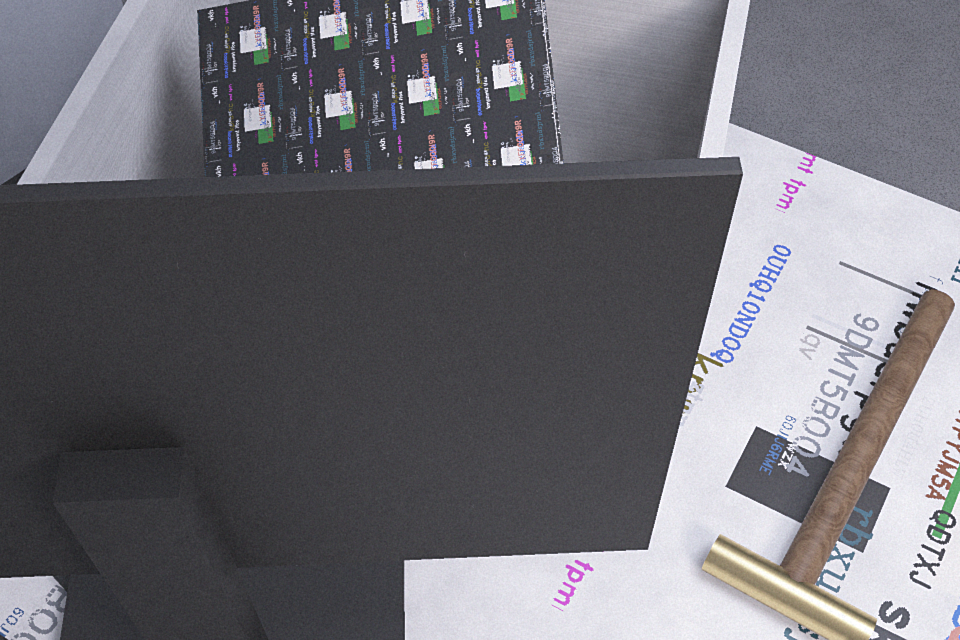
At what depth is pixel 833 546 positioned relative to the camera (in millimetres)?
804

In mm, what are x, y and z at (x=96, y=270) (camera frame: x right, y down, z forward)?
(-139, -18, 441)

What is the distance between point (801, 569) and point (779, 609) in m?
0.029

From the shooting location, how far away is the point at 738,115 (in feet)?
6.247

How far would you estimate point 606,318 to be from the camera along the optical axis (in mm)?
481

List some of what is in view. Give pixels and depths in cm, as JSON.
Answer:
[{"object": "hammer", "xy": [837, 496], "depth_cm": 81.4}]

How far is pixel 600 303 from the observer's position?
1.549ft

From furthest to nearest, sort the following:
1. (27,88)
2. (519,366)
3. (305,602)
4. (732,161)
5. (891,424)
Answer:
(27,88), (891,424), (305,602), (519,366), (732,161)

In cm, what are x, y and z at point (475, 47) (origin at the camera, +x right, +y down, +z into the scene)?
(-0.3, -16.9, 75.6)

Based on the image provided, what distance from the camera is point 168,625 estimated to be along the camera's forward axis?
2.161 ft

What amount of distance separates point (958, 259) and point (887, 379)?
0.153m

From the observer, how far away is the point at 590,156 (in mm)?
986

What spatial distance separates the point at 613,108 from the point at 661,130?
0.136 ft

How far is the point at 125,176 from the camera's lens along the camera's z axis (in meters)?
0.824

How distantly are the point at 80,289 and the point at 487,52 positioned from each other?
0.372 metres

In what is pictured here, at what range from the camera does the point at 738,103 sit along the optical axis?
1.919m

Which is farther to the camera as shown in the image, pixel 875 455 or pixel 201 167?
pixel 201 167

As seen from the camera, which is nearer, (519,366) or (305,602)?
(519,366)
